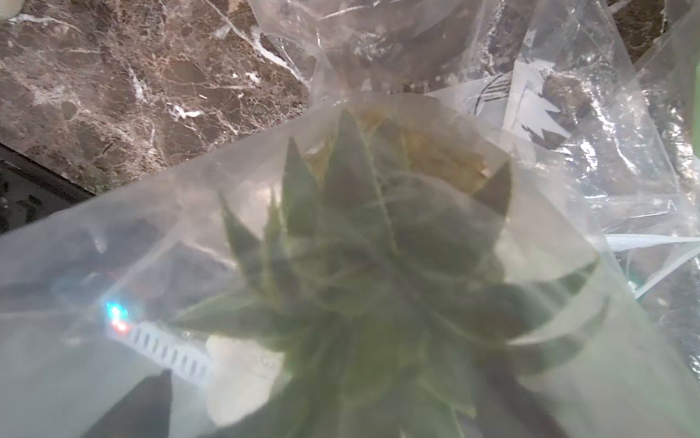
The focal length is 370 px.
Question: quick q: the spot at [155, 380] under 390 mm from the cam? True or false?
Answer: True

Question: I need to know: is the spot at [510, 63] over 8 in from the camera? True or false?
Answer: True

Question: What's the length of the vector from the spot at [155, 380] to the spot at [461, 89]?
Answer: Approx. 29.5 cm

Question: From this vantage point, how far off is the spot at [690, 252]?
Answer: Approx. 27.6 cm

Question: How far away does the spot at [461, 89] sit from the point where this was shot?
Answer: Approx. 27.5 cm

